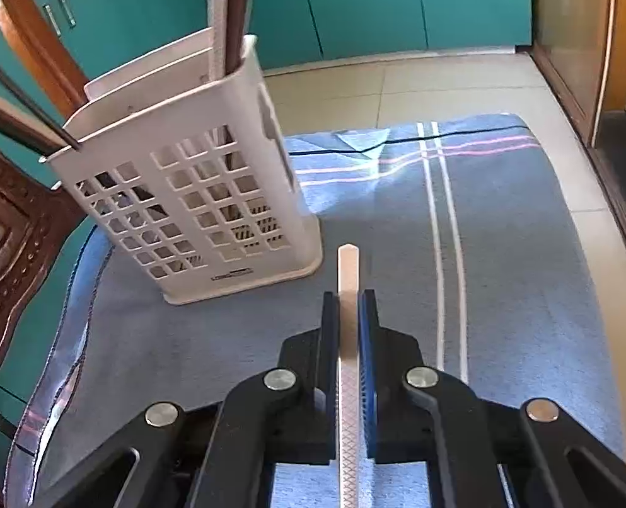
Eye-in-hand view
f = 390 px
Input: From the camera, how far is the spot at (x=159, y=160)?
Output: 0.199 m
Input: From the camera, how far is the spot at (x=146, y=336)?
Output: 0.279 m
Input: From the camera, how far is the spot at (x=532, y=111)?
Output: 0.993 m
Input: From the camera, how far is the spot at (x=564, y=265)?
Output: 0.207 m
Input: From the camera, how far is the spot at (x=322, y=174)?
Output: 0.339 m
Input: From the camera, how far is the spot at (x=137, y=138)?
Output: 0.186 m
